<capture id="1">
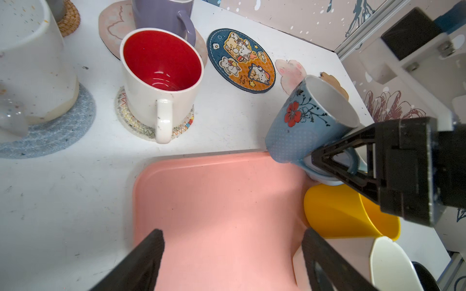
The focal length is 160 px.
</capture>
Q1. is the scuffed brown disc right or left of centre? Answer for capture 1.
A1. Left.

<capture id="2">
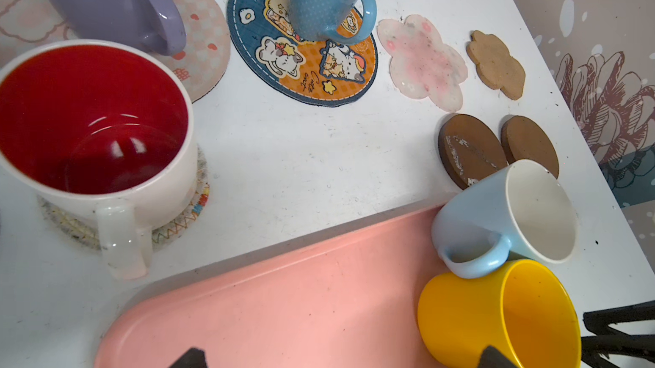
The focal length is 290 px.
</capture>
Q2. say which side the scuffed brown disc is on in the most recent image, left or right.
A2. Right.

